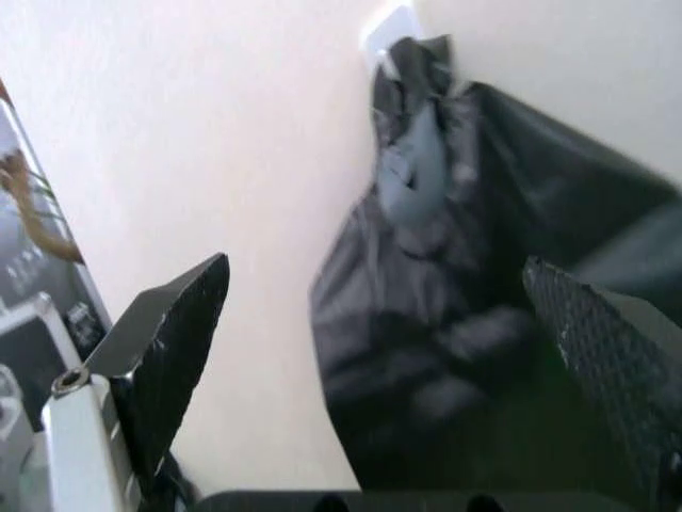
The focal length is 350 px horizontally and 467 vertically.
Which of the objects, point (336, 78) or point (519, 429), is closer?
point (519, 429)

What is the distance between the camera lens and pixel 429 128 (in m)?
0.241

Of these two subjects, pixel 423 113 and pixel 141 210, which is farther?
pixel 141 210

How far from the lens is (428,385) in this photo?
0.268 m

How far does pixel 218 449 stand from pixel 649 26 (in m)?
0.633

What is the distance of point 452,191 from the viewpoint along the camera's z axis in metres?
0.239

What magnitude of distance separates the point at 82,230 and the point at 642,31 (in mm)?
729

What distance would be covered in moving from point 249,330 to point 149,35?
0.296m

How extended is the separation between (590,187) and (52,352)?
113.7 centimetres

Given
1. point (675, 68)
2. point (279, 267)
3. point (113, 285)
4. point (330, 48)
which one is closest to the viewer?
point (675, 68)

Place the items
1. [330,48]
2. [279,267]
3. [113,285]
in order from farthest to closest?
[113,285] > [279,267] > [330,48]

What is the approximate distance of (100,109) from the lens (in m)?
0.480

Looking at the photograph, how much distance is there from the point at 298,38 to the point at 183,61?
0.513ft

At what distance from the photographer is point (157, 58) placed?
41.3 centimetres

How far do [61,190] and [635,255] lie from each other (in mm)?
745

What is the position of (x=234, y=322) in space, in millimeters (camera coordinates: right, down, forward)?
(-139, 67, 472)

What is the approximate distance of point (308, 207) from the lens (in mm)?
373

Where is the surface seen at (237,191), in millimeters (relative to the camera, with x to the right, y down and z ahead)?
(-119, -59, 412)

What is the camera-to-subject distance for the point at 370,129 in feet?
1.055

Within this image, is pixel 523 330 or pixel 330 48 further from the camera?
pixel 330 48

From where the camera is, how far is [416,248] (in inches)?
10.16

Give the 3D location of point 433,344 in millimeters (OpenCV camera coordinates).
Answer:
(73, 49, 262)

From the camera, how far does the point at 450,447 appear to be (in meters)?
0.267
